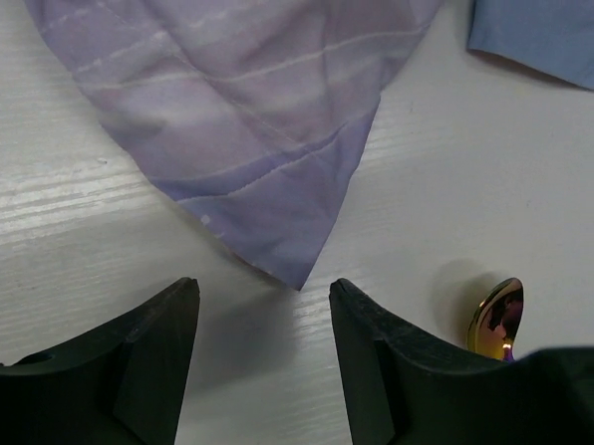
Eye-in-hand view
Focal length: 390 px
Prompt: Tell me the gap between the fingertips and the spoon.
Response: ~108 mm

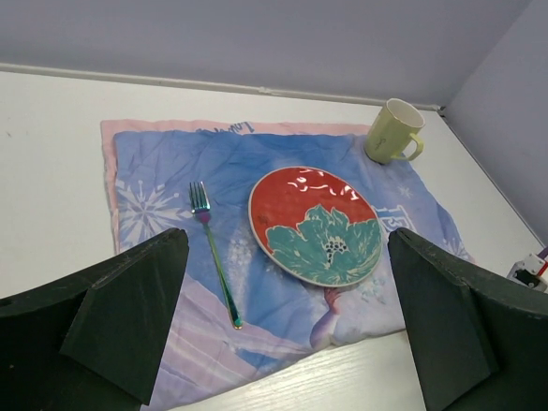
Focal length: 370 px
Prompt: Tell me the gap between the fingertips and the fork.
Response: ~385 mm

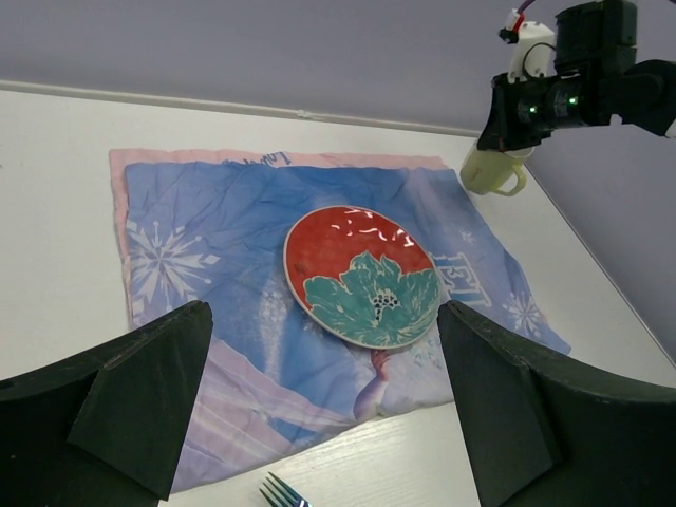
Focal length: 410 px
Prompt: Tell me the gap between the fingertips and the fork.
Response: ~295 mm

